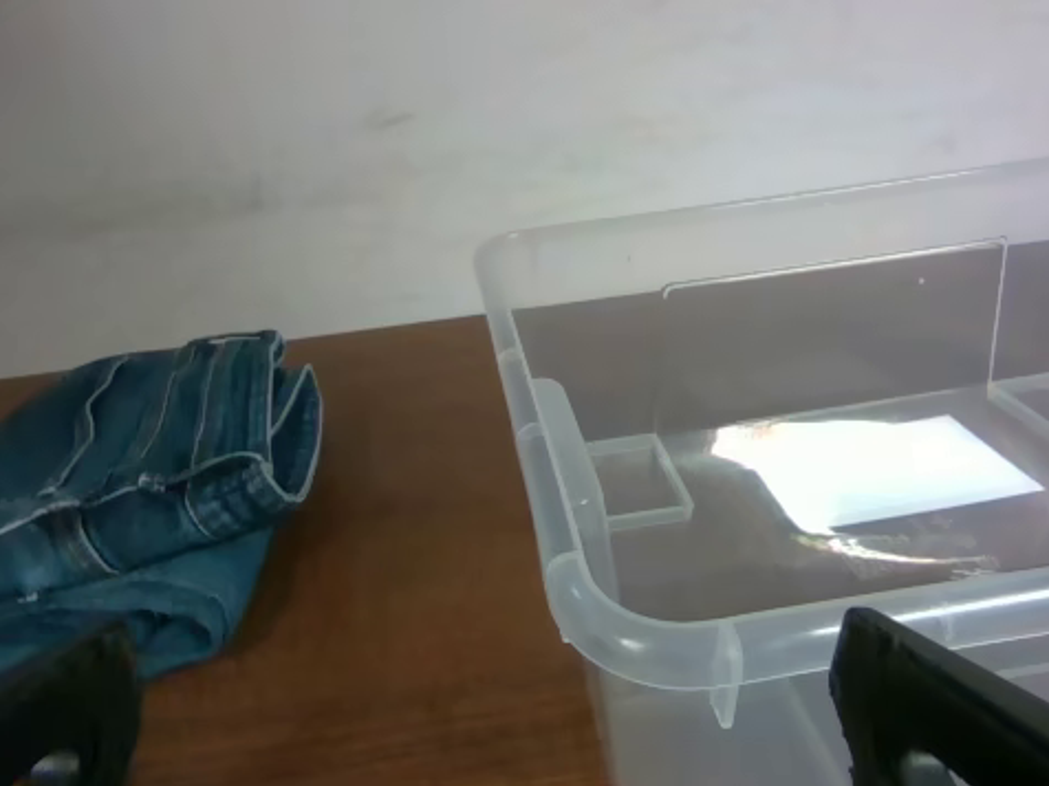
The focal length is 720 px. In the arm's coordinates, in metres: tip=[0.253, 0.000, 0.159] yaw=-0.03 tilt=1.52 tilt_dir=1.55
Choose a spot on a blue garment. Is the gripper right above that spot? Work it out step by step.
Blue garment: at (104, 516)
Where the gripper would land: below the picture
Error right in the picture ≈ -0.183 m
Error up in the picture ≈ 0.183 m
Picture right, in the arm's axes = (cos(yaw), sin(yaw)) = (cos(-0.03), sin(-0.03)) = (1.000, -0.030)
Picture up, in the arm's axes = (-sin(yaw), cos(yaw)) = (0.030, 1.000)
Move = error right × picture right + error up × picture up = -0.183 × (1.000, -0.030) + 0.183 × (0.030, 1.000) = (-0.178, 0.188) m
New position = tip + move = (0.253, 0.000) + (-0.178, 0.188) = (0.075, 0.188) m
Distance to move = √((-0.178)² + 0.188²) = 0.259 m
Lined up (within 0.02 m)? 0.259 ≥ 0.02, so no
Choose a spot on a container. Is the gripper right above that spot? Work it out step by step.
Container: at (849, 384)
Where the gripper would land: below the picture
Error right in the picture ≈ 0.197 m
Error up in the picture ≈ 0.304 m
Picture right, in the arm's axes = (cos(yaw), sin(yaw)) = (cos(-0.03), sin(-0.03)) = (1.000, -0.030)
Picture up, in the arm's axes = (-sin(yaw), cos(yaw)) = (0.030, 1.000)
Move = error right × picture right + error up × picture up = 0.197 × (1.000, -0.030) + 0.304 × (0.030, 1.000) = (0.206, 0.298) m
New position = tip + move = (0.253, 0.000) + (0.206, 0.298) = (0.459, 0.298) m
Distance to move = √(0.206² + 0.298²) = 0.362 m
Lined up (within 0.02 m)? 0.362 ≥ 0.02, so no
